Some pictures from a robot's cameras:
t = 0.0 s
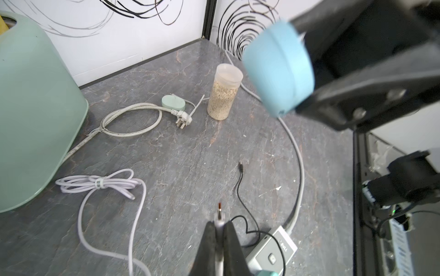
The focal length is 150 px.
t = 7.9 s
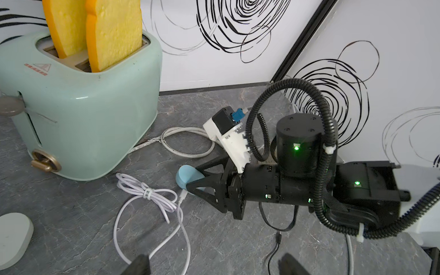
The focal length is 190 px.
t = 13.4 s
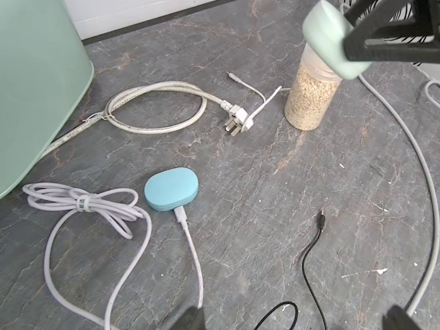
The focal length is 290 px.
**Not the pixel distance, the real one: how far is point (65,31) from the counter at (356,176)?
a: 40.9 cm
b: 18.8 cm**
a

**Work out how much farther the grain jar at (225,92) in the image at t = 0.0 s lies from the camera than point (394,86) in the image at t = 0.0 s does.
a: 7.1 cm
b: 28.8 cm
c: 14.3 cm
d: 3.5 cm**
b

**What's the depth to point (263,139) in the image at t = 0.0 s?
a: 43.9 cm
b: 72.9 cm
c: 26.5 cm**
a

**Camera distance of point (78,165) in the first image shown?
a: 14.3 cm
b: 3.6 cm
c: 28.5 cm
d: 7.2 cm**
c

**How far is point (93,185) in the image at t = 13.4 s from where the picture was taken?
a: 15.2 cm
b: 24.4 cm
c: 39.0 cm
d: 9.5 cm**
c

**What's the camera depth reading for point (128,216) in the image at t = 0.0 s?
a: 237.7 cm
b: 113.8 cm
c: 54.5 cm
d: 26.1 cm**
d

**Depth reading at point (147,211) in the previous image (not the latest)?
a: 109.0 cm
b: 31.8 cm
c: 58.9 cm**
b

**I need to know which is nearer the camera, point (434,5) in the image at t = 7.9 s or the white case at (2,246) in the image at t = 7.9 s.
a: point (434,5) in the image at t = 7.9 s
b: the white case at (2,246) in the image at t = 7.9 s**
b

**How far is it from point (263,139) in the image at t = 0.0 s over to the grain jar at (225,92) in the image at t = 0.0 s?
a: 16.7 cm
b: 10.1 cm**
a

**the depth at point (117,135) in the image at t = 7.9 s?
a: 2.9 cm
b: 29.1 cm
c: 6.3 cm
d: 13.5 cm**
b

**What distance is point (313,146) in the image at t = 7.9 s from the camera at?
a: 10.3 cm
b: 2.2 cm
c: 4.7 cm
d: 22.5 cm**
d

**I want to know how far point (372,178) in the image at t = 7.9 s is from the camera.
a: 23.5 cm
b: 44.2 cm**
a

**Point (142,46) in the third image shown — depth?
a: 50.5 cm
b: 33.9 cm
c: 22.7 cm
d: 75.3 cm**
a

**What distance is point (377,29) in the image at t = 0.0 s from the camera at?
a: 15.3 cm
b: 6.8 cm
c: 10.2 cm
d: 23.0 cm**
c

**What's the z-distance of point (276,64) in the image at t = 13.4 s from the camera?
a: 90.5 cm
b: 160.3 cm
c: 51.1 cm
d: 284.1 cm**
c

